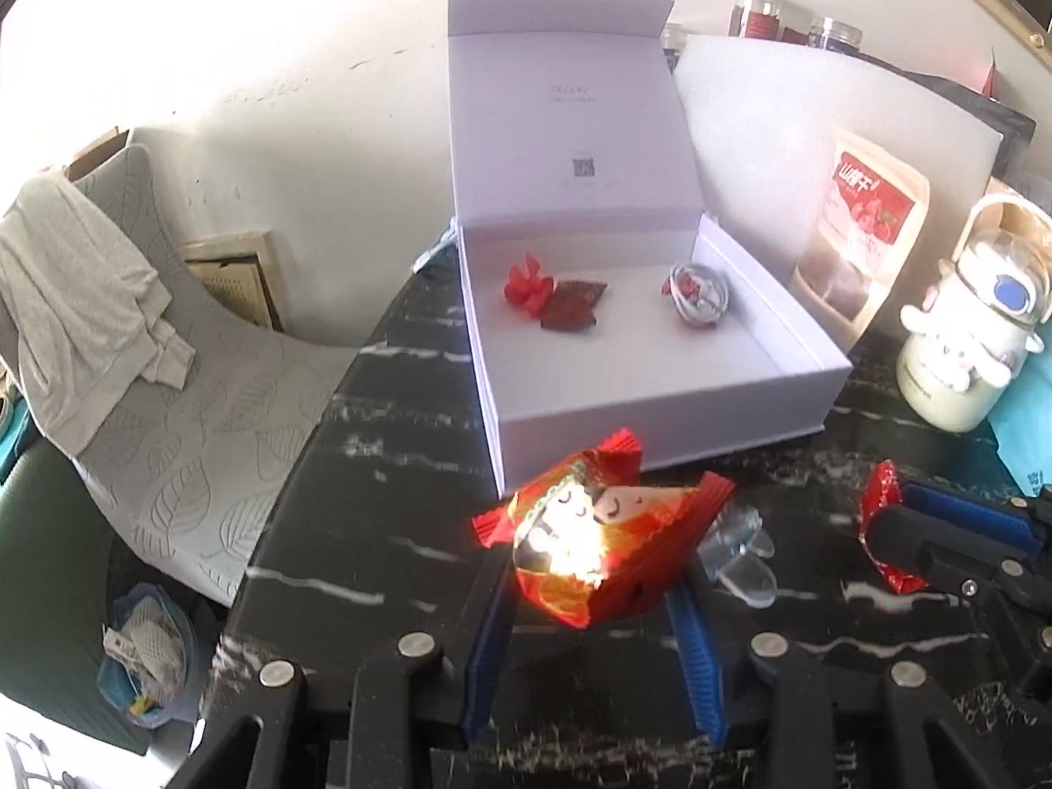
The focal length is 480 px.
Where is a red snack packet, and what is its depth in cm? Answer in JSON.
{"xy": [602, 543], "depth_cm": 9.1}
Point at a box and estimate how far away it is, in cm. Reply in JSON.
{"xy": [568, 129], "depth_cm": 36.9}
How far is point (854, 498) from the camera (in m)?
0.27
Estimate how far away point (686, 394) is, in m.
0.24
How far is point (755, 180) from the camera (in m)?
0.39
